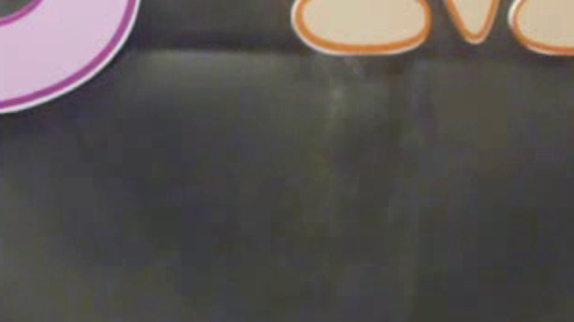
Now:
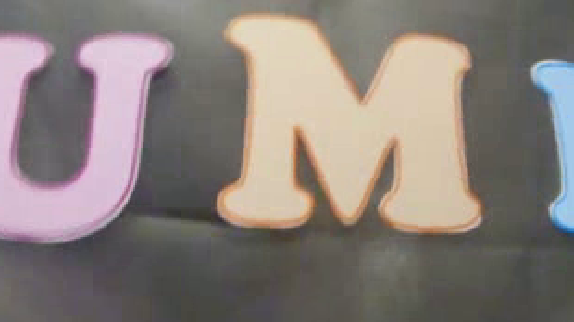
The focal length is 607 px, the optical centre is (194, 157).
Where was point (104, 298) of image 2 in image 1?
[105, 193]
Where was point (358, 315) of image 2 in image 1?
[486, 179]
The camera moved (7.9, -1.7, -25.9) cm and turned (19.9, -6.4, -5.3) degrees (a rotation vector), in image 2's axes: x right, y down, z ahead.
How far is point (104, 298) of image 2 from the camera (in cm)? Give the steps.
In image 1: (105, 193)
Lens distortion: too large to triangulate
Depth by eye: about 62.2 cm
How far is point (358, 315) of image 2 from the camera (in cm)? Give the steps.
In image 1: (486, 179)
Lens distortion: too large to triangulate
Depth by eye: about 62.0 cm
